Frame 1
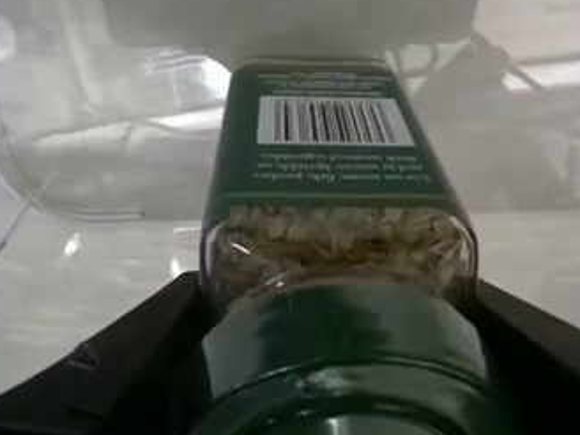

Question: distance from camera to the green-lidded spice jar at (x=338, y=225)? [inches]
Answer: ~3.6 inches

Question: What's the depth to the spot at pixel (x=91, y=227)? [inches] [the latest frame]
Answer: ~7.4 inches

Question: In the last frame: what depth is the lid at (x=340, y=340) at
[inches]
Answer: ~2.9 inches

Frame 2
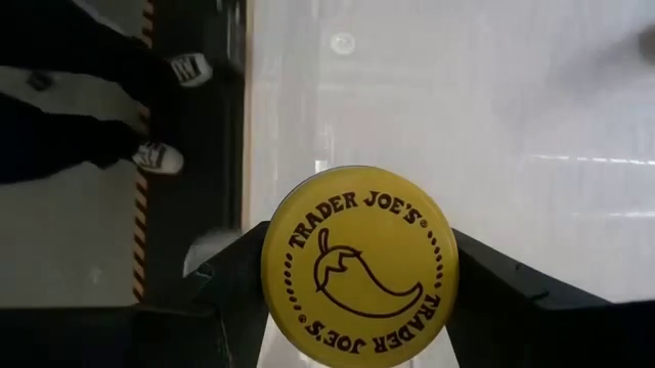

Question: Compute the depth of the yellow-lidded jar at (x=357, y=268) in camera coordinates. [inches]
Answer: ~3.0 inches

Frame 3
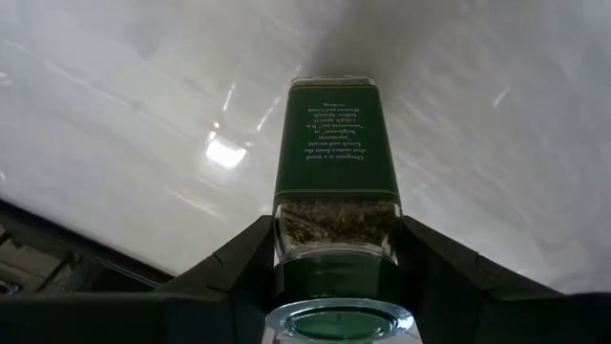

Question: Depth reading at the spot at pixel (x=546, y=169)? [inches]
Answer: ~6.6 inches

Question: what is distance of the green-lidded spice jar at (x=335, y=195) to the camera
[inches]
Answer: ~3.9 inches

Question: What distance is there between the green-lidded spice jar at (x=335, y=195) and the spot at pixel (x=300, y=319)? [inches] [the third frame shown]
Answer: ~1.5 inches

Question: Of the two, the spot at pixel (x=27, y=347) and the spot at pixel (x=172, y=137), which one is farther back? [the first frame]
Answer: The spot at pixel (x=27, y=347)

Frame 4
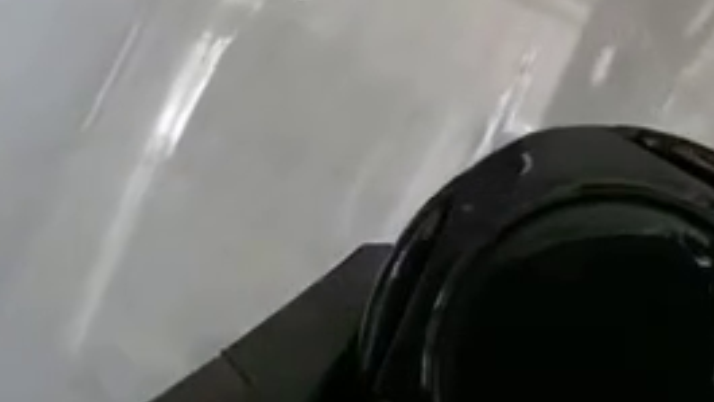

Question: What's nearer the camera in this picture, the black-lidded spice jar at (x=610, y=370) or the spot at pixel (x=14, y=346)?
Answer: The black-lidded spice jar at (x=610, y=370)

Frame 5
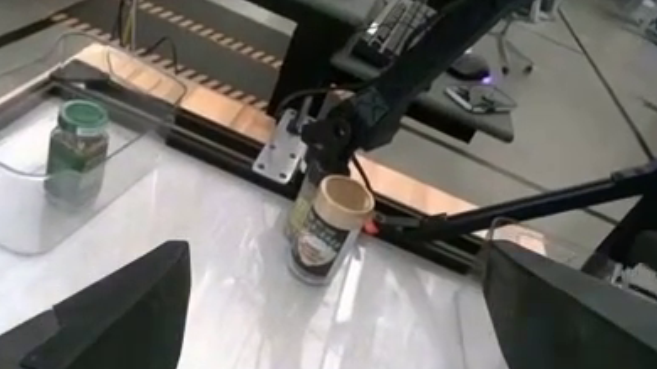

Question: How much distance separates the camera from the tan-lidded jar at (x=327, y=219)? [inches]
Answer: ~21.9 inches

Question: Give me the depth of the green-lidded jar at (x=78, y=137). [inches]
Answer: ~19.6 inches

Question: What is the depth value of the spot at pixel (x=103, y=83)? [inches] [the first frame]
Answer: ~6.3 inches

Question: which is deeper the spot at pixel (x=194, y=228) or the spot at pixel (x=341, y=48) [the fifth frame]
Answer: The spot at pixel (x=341, y=48)

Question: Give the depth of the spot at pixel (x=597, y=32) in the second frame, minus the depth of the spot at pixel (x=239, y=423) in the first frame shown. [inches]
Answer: 10.6 inches

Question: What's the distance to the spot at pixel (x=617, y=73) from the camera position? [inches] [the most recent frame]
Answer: ~189.8 inches

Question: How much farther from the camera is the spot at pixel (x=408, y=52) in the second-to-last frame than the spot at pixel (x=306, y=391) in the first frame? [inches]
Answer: 4.9 inches

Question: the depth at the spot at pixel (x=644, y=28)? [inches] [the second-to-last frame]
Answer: ~7.6 inches

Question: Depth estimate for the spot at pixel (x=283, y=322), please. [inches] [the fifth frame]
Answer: ~21.6 inches

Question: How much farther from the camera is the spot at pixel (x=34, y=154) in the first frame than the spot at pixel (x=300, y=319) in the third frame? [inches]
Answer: 3.6 inches

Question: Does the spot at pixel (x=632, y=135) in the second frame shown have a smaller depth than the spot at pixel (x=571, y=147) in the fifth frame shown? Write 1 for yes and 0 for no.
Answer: 1

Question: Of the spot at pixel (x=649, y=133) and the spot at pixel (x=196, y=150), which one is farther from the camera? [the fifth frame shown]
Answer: The spot at pixel (x=649, y=133)

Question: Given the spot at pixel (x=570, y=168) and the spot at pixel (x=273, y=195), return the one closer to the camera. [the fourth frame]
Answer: The spot at pixel (x=570, y=168)

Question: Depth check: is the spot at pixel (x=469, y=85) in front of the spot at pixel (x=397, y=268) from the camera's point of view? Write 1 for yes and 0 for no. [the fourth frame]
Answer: 0

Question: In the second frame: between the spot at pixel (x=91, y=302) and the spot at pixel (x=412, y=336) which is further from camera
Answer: The spot at pixel (x=91, y=302)

